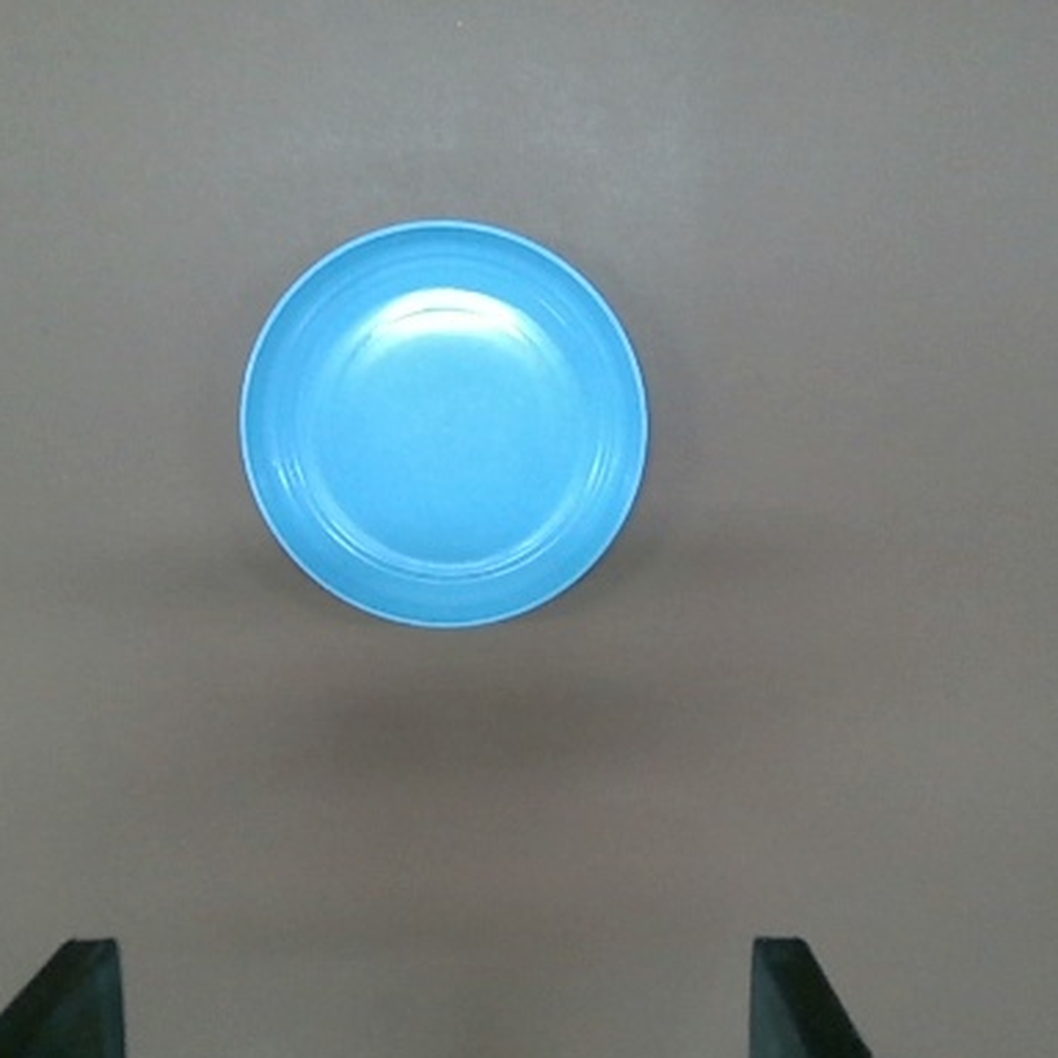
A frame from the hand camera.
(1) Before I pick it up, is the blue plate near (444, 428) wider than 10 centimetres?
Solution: Yes
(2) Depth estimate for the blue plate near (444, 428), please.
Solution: 53.7 centimetres
